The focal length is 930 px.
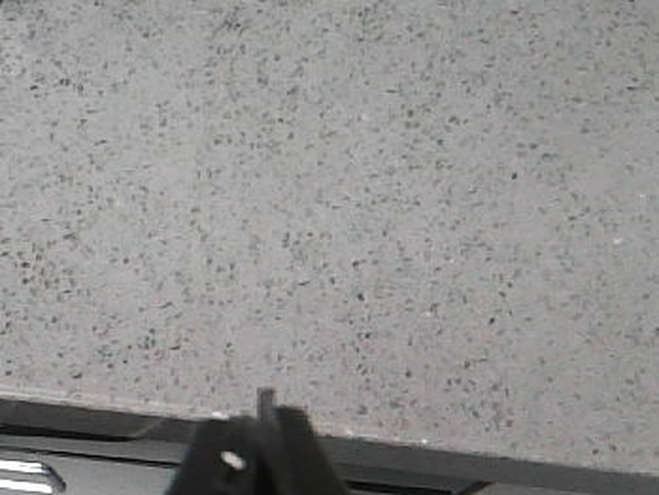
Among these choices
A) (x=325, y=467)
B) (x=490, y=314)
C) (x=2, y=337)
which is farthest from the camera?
(x=490, y=314)

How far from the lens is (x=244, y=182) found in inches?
12.15

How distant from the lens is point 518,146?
327 millimetres

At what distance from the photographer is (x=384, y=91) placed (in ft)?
1.082

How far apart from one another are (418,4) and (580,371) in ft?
0.472

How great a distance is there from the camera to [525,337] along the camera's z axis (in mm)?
299

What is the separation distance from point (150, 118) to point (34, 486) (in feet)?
1.228

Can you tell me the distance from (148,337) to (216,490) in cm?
19.6

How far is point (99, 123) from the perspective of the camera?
311mm

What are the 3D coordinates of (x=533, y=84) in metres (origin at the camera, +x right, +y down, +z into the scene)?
(0.072, -0.058, 0.339)

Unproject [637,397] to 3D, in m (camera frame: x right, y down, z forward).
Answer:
(0.093, 0.045, 0.296)

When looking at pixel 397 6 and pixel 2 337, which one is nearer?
pixel 2 337

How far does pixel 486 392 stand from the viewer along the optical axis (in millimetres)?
290

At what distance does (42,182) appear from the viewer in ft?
0.983

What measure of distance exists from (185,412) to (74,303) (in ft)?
0.162

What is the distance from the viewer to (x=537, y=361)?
296mm

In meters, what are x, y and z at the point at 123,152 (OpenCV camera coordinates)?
(-0.069, -0.032, 0.308)

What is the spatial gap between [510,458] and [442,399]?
0.025 m

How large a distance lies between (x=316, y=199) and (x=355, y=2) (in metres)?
0.083

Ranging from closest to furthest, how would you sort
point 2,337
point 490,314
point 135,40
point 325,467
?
point 325,467
point 2,337
point 490,314
point 135,40

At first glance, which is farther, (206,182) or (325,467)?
(206,182)

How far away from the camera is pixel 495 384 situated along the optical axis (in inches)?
11.46

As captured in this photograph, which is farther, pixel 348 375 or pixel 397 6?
pixel 397 6
